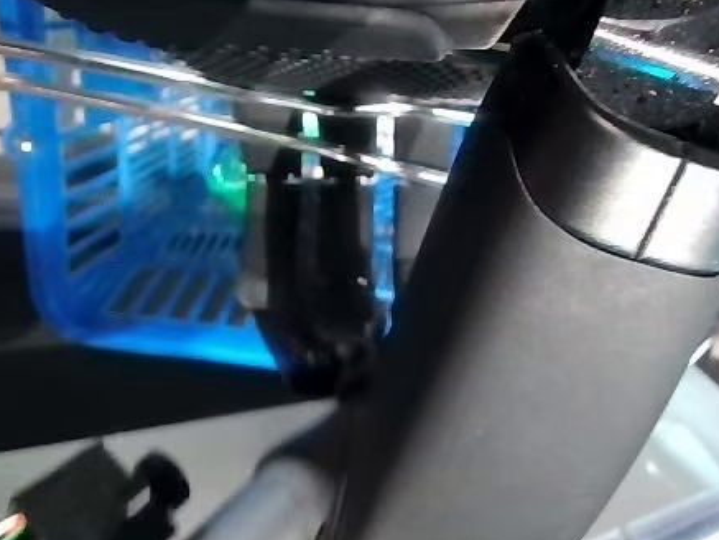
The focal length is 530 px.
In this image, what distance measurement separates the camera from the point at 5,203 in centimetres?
47.9

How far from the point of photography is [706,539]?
15.81 inches

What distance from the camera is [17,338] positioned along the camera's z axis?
0.46 meters

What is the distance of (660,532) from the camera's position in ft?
1.27

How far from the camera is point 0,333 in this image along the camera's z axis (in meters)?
0.46
